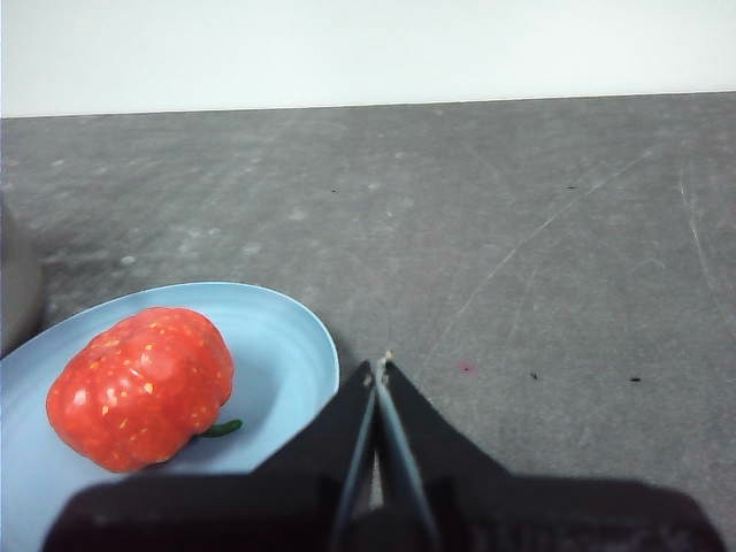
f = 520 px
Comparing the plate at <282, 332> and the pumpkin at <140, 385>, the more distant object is the plate.
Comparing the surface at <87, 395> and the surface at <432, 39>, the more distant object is the surface at <432, 39>.
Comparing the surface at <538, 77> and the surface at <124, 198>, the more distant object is the surface at <538, 77>.
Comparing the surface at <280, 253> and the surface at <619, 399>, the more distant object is the surface at <280, 253>.
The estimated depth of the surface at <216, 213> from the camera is nineteen inches.
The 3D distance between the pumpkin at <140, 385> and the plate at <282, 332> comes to four inches.
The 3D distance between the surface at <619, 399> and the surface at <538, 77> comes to twenty-two inches.
